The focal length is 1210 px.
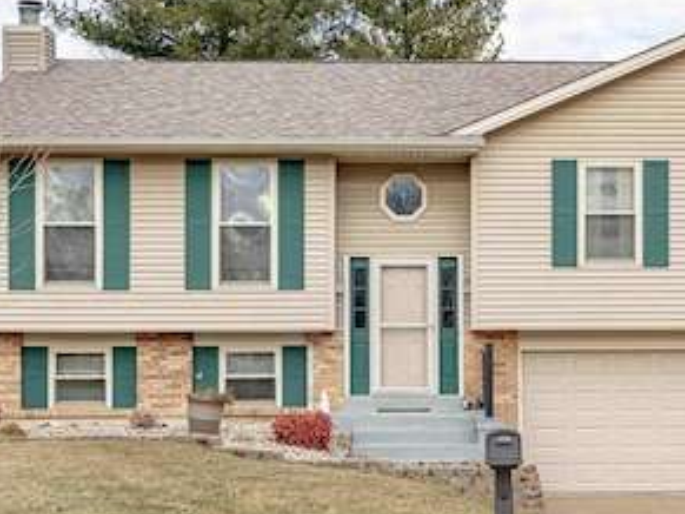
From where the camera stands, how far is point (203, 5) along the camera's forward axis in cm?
2935

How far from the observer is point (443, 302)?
54.6ft

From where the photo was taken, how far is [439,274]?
54.7 ft

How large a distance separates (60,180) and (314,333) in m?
3.96

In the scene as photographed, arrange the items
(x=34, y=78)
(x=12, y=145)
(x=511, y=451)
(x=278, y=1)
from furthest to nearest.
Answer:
(x=278, y=1) > (x=34, y=78) > (x=12, y=145) > (x=511, y=451)

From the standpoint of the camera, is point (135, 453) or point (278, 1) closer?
point (135, 453)

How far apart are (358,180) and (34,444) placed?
18.8ft

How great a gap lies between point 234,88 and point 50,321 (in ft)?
14.8

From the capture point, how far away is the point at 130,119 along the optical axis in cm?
1663

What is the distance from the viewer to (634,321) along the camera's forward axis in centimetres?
1584

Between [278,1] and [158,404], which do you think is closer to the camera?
[158,404]

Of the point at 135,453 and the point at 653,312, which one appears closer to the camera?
the point at 135,453

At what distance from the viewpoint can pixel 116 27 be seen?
30326mm

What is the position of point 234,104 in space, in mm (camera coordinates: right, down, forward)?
(-1535, -2166, 17378)

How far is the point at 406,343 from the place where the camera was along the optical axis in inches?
657

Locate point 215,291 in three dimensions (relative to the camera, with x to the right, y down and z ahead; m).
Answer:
(-1.68, 0.45, 16.22)

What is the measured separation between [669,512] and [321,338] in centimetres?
514

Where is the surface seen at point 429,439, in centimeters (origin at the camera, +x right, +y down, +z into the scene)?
(109, 228, 1509)

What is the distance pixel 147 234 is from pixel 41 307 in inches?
65.7

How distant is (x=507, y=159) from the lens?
1597 cm

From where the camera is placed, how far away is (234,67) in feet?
64.2

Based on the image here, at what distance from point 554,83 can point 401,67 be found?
2.66 metres

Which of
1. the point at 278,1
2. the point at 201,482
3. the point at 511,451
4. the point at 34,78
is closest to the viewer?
the point at 511,451
